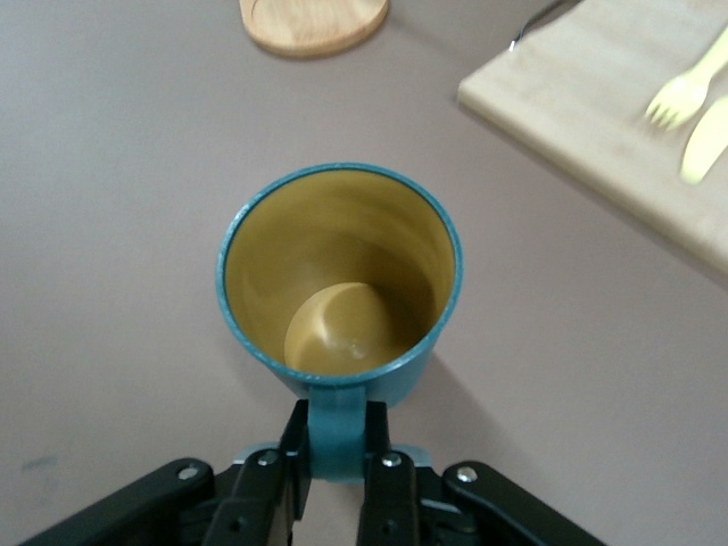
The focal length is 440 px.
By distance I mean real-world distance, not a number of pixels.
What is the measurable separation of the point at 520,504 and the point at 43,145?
45.0 centimetres

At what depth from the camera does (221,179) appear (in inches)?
13.09

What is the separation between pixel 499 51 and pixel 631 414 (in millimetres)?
294

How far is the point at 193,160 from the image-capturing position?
34.5cm

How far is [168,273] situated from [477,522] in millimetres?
260

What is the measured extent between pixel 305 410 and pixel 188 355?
146mm

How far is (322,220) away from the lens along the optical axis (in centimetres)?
17.6

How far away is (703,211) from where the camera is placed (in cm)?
25.6

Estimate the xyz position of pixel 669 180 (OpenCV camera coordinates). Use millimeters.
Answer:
(185, -60, 267)

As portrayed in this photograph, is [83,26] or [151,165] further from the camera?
[83,26]

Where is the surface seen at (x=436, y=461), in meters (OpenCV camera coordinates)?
(0.035, 0.094, 0.225)

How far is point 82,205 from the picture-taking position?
1.107 ft

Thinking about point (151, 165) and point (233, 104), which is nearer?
point (151, 165)

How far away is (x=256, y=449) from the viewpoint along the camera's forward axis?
126mm

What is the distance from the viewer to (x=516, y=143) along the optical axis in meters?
0.31

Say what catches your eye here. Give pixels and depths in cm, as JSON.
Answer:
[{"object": "cup", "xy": [340, 284], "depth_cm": 21.9}, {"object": "board", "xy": [592, 102], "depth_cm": 30.3}]

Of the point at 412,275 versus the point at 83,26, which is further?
the point at 83,26

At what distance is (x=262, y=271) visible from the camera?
173mm
